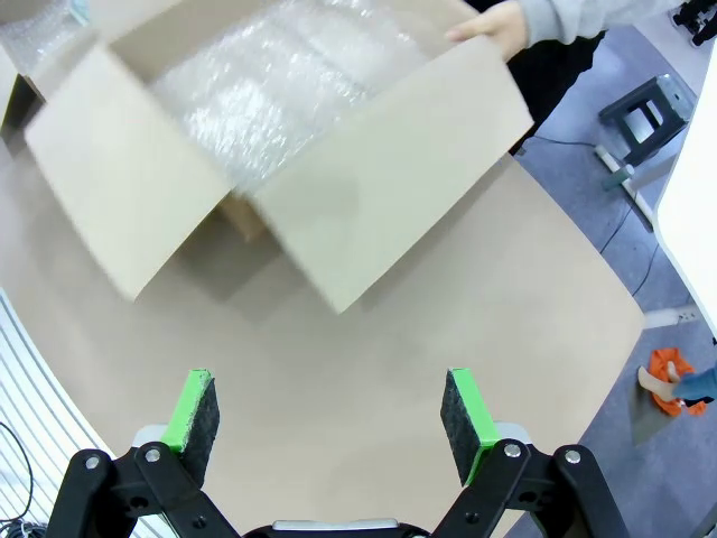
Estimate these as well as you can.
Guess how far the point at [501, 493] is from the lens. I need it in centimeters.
It's 7.9 centimeters away.
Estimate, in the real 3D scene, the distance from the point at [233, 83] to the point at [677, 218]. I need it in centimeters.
About 74.2 centimeters.
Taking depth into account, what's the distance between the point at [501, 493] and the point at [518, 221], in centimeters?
Straight line: 45.0 centimeters.
